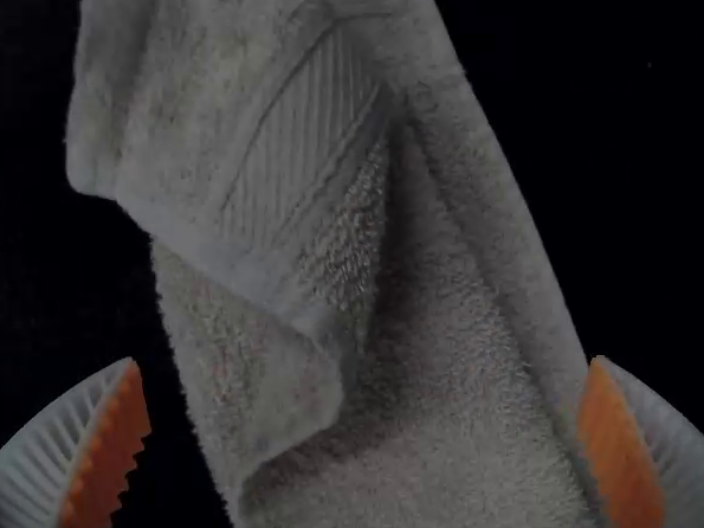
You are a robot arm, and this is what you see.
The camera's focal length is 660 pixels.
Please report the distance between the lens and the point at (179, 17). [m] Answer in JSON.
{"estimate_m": 0.146}
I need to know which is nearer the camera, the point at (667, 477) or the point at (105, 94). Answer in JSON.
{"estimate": "point at (667, 477)"}
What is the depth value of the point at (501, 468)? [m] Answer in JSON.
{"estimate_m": 0.146}
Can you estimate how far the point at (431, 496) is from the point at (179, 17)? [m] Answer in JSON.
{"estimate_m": 0.132}
